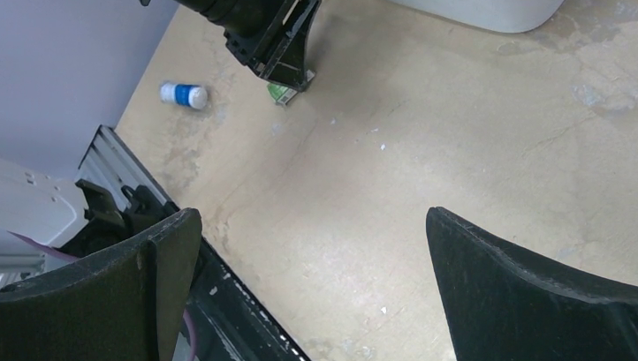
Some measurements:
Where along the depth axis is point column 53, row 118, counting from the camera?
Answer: Its depth is about 25.7 inches.
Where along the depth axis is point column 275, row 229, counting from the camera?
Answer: Its depth is about 18.3 inches.
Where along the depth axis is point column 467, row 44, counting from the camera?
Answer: Its depth is about 14.9 inches.
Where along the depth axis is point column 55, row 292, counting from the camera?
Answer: Its depth is about 2.7 inches.
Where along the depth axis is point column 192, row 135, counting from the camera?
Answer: Its depth is about 22.7 inches.
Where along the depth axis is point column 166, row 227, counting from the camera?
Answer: Its depth is about 4.7 inches.
